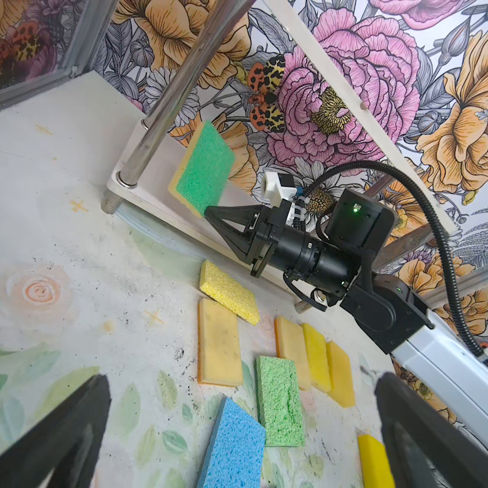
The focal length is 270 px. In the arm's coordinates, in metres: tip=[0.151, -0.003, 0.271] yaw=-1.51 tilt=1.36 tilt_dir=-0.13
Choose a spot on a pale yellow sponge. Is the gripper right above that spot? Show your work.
Pale yellow sponge: pixel (220, 287)
Where the gripper would land: below the image
Error right in the image ~ 0.155 m
Error up in the image ~ 0.248 m
Image right, in the arm's axes = (cos(yaw), sin(yaw)) = (cos(-1.51), sin(-1.51)) = (0.061, -0.998)
Image up, in the arm's axes = (-sin(yaw), cos(yaw)) = (0.998, 0.061)
Move = error right * image right + error up * image up = 0.155 * (0.061, -0.998) + 0.248 * (0.998, 0.061) = (0.257, -0.140) m
Target = tip + move = (0.151, -0.003) + (0.257, -0.140) = (0.408, -0.143) m
Length of the move = sqrt(0.257**2 + (-0.140)**2) = 0.293 m
Lined up (within 0.02 m)? 0.293 >= 0.02, so no
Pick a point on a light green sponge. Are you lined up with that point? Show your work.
Light green sponge: pixel (279, 407)
Where the gripper would land: below the image
Error right in the image ~ 0.291 m
Error up in the image ~ 0.106 m
Image right, in the arm's axes = (cos(yaw), sin(yaw)) = (cos(-1.51), sin(-1.51)) = (0.061, -0.998)
Image up, in the arm's axes = (-sin(yaw), cos(yaw)) = (0.998, 0.061)
Move = error right * image right + error up * image up = 0.291 * (0.061, -0.998) + 0.106 * (0.998, 0.061) = (0.124, -0.284) m
Target = tip + move = (0.151, -0.003) + (0.124, -0.284) = (0.275, -0.287) m
Length of the move = sqrt(0.124**2 + (-0.284)**2) = 0.310 m
Lined up (within 0.02 m)? 0.310 >= 0.02, so no
